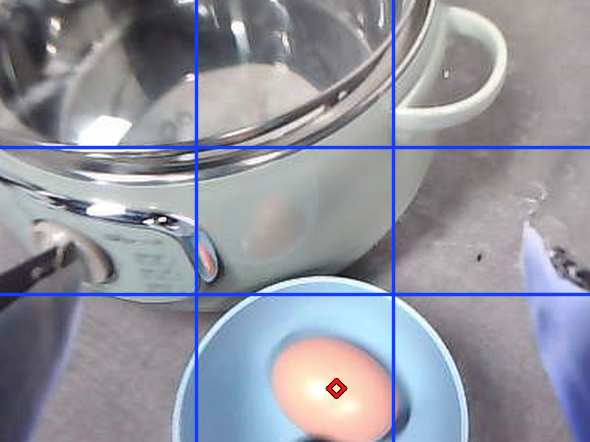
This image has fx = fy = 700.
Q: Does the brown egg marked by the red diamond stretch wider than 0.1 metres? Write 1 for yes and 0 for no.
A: 0
